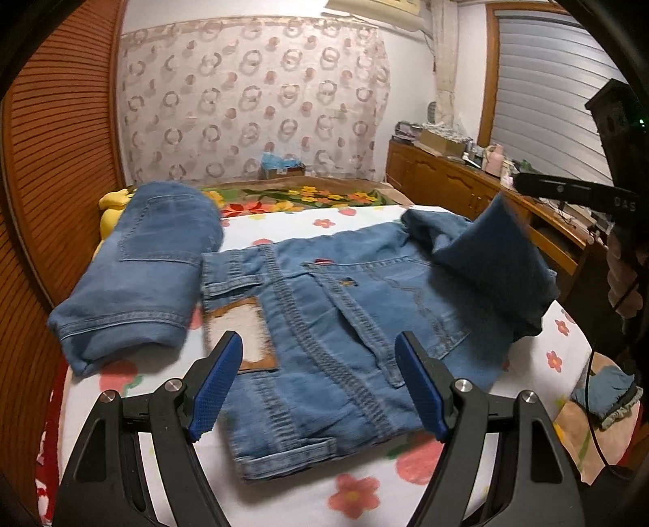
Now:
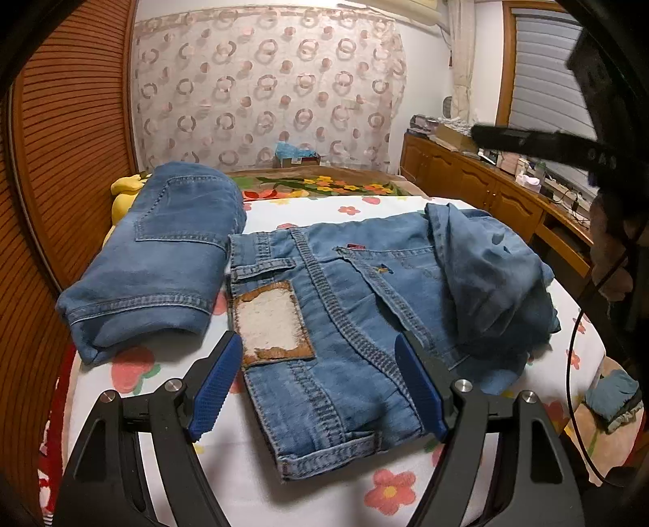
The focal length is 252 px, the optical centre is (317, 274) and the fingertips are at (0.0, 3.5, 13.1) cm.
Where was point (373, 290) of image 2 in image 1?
[334, 304]
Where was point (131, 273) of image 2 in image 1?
[114, 292]
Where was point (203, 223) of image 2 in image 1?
[180, 243]
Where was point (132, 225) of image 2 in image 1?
[116, 244]
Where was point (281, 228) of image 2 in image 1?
[254, 244]
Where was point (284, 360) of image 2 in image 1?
[249, 372]
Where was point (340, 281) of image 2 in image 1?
[303, 296]
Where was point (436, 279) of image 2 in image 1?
[403, 289]
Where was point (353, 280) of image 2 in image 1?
[316, 295]
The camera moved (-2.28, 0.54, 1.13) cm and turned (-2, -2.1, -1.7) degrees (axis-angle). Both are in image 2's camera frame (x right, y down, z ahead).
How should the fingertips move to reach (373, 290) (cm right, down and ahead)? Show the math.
Match in image 1: (334, 304)
Lens distortion: small
Without the rotation = (334, 304) rotated by (2, 2.1, 1.7) degrees = (342, 296)
Shift in x = 342 − 373 = -31 px
Pixels from centre = 342 − 317 = 25 px
Depth = (focal length × move right − pixels from centre × move ahead) / shift = (252 × (-2.28) − 25 × 1.13) / (-31) = (-574.56 − 28.25) / (-31) = -602.81 / (-31) = 19.4 cm
Right of the camera = (x − centre x) × depth / focal length = (373 − 317) × 19.4 / 252 = 4.3 cm
Down from the camera = (y − centre y) × depth / focal length = (290 − 274) × 19.4 / 252 = 1.2 cm
Offset = (right, down, depth) − fingertips = (4.3, 1.2, 19.4) − (0.0, 3.5, 13.1) = (4.3, -2.3, 6.3) cm
Is that point where the fingertips would close? no
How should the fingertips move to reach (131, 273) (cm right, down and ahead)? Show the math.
Match in image 1: (114, 292)
Lens distortion: too large to triangulate
Depth by eye ≈ 17.0 cm
Right of the camera ≈ -15.8 cm
Down from the camera ≈ 0.0 cm
Offset = (right, down, depth) − fingertips = (-15.8, 0.0, 17.0) − (0.0, 3.5, 13.1) = (-15.8, -3.5, 3.9) cm
Is that point where the fingertips would close? no
